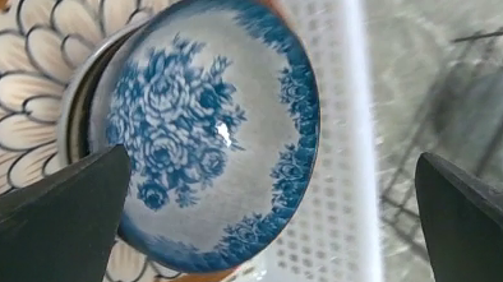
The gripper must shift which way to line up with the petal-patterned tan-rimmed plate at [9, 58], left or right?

left

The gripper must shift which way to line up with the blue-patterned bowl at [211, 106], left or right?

left

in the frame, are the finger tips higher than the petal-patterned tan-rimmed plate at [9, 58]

no

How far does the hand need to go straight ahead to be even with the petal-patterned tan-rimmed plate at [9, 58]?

around 8.8 cm

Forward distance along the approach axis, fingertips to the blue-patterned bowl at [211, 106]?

around 8.0 cm

